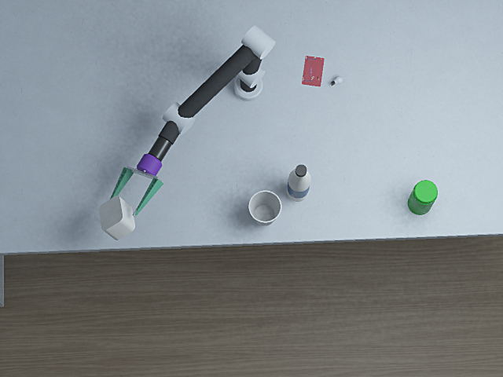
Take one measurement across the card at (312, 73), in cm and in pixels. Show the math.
True size ~ 8.3 cm
Opposite edges: (311, 84), (315, 56)
Apparent size = sqrt((315 - 311)**2 + (84 - 56)**2) = 28 px
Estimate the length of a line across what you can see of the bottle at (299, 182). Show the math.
True size ~ 5.6 cm
Opposite edges: (288, 181), (308, 184)
Apparent size = sqrt((308 - 288)**2 + (184 - 181)**2) = 20 px
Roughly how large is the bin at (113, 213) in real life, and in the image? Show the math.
True size ~ 10.5 cm
Opposite edges: (106, 202), (126, 234)
Apparent size = sqrt((126 - 106)**2 + (234 - 202)**2) = 38 px
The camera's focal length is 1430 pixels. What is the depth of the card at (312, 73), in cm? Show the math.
Distance from the camera = focal length * true size / apparent size = 1430 * 8.3 / 28 = 423.9 cm
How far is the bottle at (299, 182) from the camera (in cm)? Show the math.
Distance from the camera = focal length * true size / apparent size = 1430 * 5.6 / 20 = 400.4 cm
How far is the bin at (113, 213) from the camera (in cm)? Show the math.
Distance from the camera = focal length * true size / apparent size = 1430 * 10.5 / 38 = 395.1 cm
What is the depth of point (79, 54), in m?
4.015
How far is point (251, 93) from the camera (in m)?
3.955
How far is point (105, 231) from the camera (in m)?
3.751
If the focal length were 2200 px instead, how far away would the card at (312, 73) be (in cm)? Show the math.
Distance from the camera = focal length * true size / apparent size = 2200 * 8.3 / 28 = 652.1 cm
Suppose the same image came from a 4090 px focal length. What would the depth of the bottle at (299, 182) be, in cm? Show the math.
Distance from the camera = focal length * true size / apparent size = 4090 * 5.6 / 20 = 1145.2 cm
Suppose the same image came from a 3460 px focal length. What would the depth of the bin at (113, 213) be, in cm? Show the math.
Distance from the camera = focal length * true size / apparent size = 3460 * 10.5 / 38 = 956.1 cm
